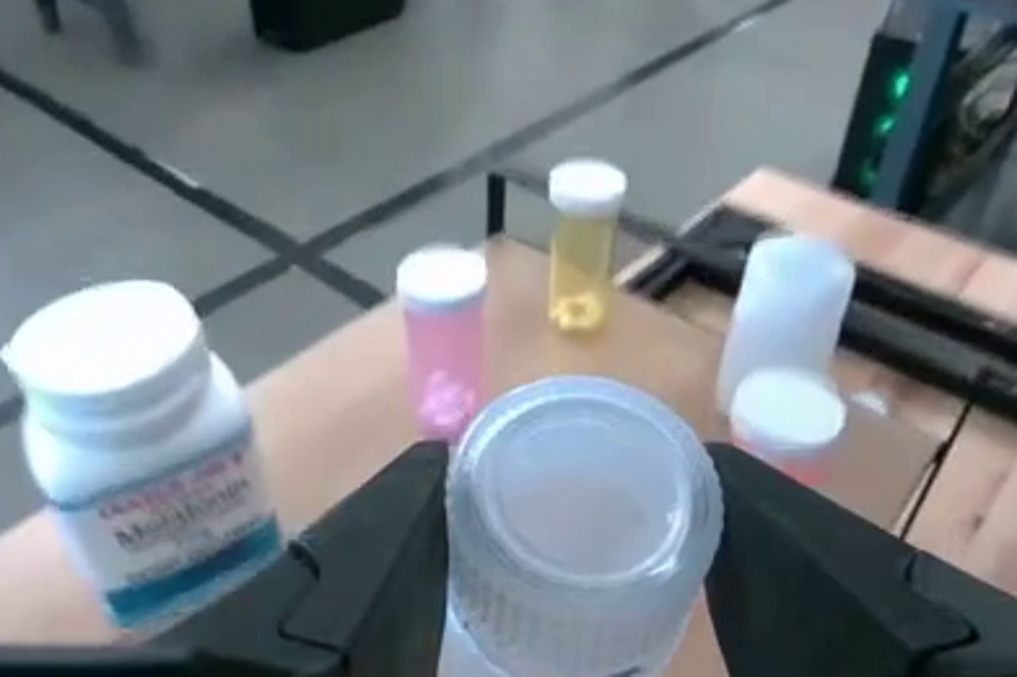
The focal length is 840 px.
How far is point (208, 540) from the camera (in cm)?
21.2
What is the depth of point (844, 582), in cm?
6.9
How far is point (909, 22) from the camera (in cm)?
203.1
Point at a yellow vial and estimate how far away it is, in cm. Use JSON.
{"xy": [590, 185], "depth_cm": 29.1}
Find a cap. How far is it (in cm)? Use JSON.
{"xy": [784, 405], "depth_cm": 20.4}
